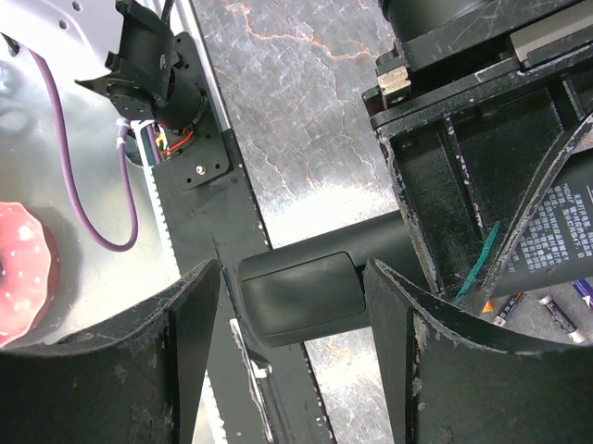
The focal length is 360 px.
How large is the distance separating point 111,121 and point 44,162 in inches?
5.01

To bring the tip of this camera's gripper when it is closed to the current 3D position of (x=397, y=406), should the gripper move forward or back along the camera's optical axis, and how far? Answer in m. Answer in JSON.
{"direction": "back", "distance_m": 0.048}

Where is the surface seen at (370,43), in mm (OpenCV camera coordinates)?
(80, -191, 384)

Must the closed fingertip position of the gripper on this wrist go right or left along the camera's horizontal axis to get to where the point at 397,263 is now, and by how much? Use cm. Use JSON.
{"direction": "right", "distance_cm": 4.8}

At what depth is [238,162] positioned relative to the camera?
417 millimetres

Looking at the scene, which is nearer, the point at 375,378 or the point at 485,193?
the point at 485,193

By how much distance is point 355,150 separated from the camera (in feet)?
1.24

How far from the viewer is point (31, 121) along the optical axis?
21.13 inches

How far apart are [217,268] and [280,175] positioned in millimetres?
264

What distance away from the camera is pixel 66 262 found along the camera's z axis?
1.587 ft

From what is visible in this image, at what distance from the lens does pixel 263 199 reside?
40.3 cm

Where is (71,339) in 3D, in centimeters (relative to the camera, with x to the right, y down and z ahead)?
(-4.6, 2.4, 7.3)

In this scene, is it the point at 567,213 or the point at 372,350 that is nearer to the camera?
the point at 567,213

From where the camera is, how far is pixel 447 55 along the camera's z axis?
115mm

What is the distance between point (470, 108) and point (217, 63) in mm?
390

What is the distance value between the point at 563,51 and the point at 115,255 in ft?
1.56

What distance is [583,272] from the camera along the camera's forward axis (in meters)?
0.14

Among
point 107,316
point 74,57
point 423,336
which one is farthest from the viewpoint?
point 107,316

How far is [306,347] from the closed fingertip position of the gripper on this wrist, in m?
0.25

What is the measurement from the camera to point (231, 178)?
1.364 feet

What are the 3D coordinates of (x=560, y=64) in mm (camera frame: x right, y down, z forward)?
(83, -50, 113)

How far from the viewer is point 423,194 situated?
0.444 ft

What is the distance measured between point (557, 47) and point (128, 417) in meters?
0.15

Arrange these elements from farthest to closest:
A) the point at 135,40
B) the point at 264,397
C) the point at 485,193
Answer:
the point at 264,397 > the point at 135,40 > the point at 485,193

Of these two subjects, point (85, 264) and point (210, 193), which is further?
point (85, 264)

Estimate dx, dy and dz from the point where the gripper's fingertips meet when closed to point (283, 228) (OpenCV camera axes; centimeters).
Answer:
(-1.0, -1.2, 24.2)

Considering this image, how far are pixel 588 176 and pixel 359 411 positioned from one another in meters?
0.29
